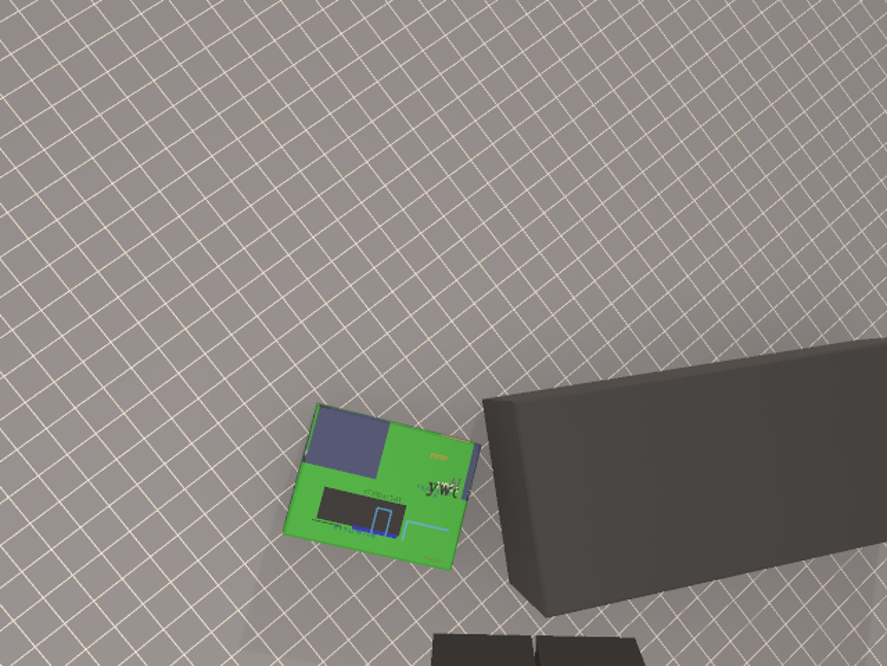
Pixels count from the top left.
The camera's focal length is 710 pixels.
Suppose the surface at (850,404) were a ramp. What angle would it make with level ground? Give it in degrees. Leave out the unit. 0
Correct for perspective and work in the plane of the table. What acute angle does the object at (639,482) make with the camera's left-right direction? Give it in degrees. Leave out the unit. 8
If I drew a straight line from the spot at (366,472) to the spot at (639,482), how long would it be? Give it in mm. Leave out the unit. 83
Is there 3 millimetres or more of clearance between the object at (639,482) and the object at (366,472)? yes
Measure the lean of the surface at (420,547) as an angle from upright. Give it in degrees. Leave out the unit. 90
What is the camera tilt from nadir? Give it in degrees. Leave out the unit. 12
